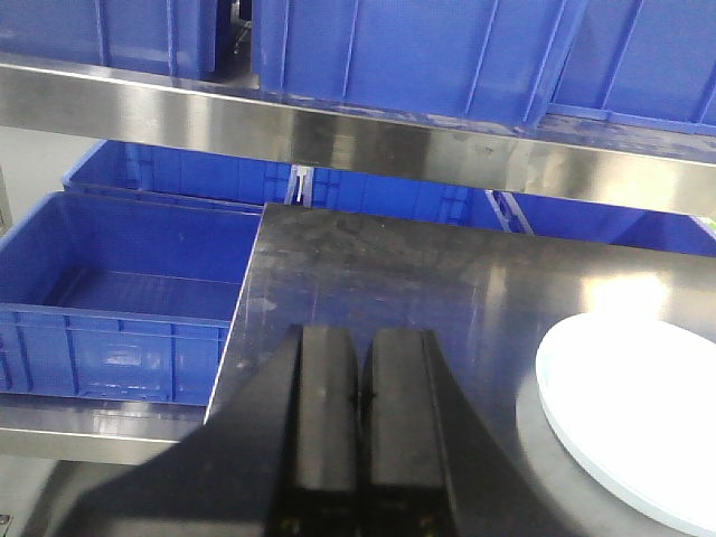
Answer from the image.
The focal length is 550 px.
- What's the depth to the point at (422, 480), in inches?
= 2.9
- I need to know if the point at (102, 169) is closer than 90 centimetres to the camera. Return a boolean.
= false
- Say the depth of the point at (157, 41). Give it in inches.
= 21.7
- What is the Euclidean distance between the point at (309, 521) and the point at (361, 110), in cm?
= 51.4
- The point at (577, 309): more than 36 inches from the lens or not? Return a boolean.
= false
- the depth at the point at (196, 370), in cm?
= 82.0
